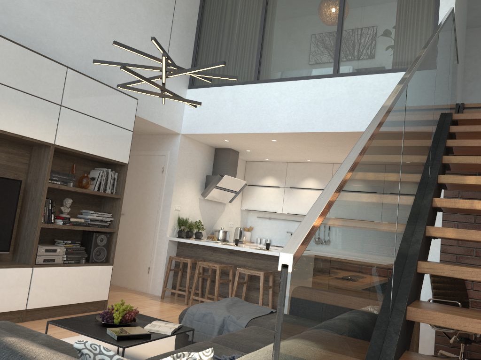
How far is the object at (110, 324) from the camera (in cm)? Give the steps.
Opposite edges: (95, 318), (138, 321)
Actual size ≈ 30.1 cm
Apparent size = √((138 - 95)² + (321 - 318)²) = 43 px
Focal length ≈ 420 px
Distance = focal length × actual size / apparent size = 420 × 30.1 / 43 = 294.0 cm
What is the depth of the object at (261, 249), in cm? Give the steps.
Opposite edges: (250, 248), (272, 249)
Actual size ≈ 30.3 cm
Apparent size = √((272 - 250)² + (249 - 248)²) = 22 px
Distance = focal length × actual size / apparent size = 420 × 30.3 / 22 = 578.5 cm
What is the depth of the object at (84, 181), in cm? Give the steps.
Opposite edges: (84, 173), (85, 189)
Actual size ≈ 16.7 cm
Apparent size = √((85 - 84)² + (189 - 173)²) = 16 px
Distance = focal length × actual size / apparent size = 420 × 16.7 / 16 = 438.4 cm
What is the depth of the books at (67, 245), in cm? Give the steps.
Opposite edges: (54, 244), (80, 246)
Actual size ≈ 27.9 cm
Apparent size = √((80 - 54)² + (246 - 244)²) = 26 px
Distance = focal length × actual size / apparent size = 420 × 27.9 / 26 = 450.7 cm
